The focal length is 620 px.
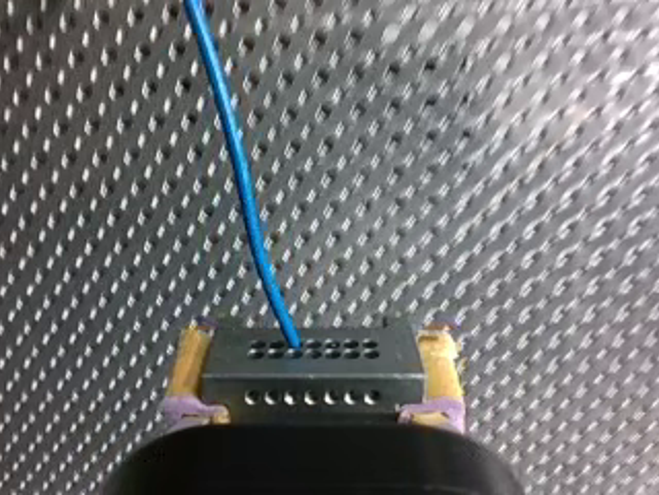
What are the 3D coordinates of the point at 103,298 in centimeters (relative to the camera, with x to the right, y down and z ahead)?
(-15.6, 3.5, 42.4)

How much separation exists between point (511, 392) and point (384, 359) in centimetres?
34.7

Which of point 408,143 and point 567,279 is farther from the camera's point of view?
point 567,279

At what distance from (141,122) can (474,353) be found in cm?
26.4

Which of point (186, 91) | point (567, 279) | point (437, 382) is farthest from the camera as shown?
point (567, 279)

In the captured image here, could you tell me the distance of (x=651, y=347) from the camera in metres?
0.41

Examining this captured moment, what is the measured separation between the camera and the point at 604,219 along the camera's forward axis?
380mm

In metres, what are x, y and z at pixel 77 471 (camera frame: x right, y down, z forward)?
(-0.203, 0.180, 0.490)

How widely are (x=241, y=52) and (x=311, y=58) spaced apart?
4.0 centimetres

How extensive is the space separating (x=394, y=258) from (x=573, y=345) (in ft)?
0.44

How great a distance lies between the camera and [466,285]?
0.41 meters

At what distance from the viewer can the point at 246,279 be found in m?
0.41

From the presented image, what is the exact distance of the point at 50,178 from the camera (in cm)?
38.8

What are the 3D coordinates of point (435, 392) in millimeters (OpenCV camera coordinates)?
(20, 28, 119)

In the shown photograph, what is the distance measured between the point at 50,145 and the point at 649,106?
351 mm

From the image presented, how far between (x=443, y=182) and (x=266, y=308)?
0.14 m

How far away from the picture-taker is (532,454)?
1.493 feet

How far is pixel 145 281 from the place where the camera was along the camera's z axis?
1.364ft

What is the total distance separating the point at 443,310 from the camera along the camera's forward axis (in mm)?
410

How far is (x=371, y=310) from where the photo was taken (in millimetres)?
414

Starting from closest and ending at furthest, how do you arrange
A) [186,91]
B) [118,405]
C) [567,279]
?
[186,91], [567,279], [118,405]

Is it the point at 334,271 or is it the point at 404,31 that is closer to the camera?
the point at 404,31

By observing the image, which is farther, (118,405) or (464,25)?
(118,405)
